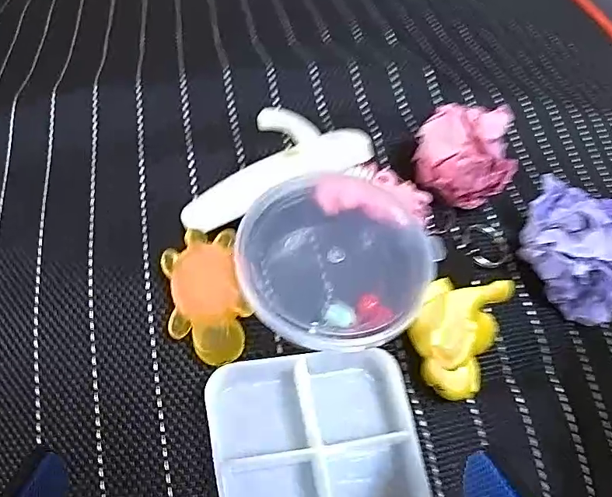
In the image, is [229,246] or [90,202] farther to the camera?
[90,202]

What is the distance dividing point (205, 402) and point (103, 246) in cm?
7.2

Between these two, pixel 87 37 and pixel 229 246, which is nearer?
pixel 229 246

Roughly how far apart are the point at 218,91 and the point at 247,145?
3.5cm

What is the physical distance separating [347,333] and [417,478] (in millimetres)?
46

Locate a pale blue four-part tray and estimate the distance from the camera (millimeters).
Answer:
(317, 456), 121 millimeters

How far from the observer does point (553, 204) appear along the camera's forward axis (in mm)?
174

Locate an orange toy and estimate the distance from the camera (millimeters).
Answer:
(205, 305), 142 millimeters

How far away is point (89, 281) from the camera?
0.153 m

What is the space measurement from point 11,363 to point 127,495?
0.059m

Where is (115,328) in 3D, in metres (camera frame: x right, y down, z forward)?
(-0.062, 0.025, 0.145)

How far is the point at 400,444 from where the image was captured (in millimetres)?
124

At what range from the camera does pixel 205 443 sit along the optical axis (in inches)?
5.10

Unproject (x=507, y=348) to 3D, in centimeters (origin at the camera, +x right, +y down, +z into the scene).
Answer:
(7.5, 3.4, 16.4)

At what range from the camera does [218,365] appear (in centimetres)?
14.4

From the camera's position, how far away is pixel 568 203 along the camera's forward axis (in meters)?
0.170

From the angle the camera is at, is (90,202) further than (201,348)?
Yes

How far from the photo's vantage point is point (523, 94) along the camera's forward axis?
257 millimetres

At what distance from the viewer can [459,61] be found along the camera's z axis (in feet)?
0.873
